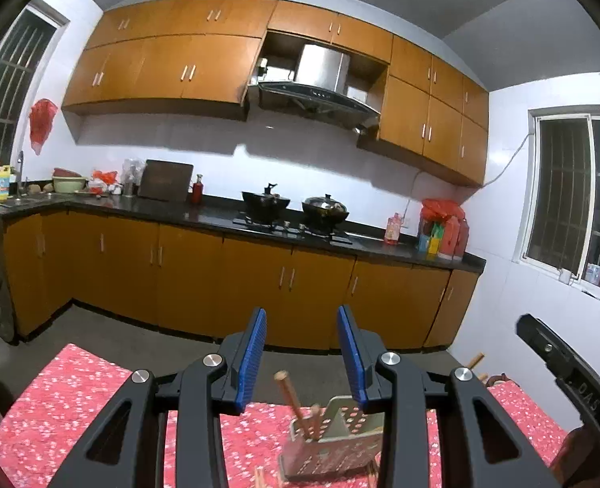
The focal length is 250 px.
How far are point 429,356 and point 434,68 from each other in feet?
7.80

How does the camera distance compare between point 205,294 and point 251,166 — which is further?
point 251,166

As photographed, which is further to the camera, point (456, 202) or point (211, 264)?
point (456, 202)

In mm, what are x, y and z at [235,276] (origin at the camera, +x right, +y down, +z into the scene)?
(-354, 177, 1327)

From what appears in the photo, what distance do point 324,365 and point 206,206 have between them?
1393mm

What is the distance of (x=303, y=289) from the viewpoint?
1.41 metres

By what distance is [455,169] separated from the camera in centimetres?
162.5

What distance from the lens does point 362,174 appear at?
190.4 cm

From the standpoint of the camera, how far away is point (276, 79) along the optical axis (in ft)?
5.32

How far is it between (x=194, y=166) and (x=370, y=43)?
1.62 meters

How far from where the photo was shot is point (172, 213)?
131.0 centimetres

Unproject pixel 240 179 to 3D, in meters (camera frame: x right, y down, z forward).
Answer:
(-0.445, -0.481, 1.768)

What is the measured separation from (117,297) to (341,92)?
6.581 feet

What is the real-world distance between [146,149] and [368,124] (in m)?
1.71

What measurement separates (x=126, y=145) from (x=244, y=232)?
4.548 feet

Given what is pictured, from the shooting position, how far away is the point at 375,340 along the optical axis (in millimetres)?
92

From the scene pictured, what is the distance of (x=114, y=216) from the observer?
3.734ft

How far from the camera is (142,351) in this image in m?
1.12

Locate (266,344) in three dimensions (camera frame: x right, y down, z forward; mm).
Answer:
(-213, 628, 1461)

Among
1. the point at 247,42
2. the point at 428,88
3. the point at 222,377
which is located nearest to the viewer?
the point at 222,377

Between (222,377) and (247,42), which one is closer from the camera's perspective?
(222,377)

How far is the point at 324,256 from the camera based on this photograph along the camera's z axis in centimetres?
138.3

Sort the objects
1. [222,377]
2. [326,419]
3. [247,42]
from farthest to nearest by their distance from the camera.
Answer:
[247,42] → [326,419] → [222,377]
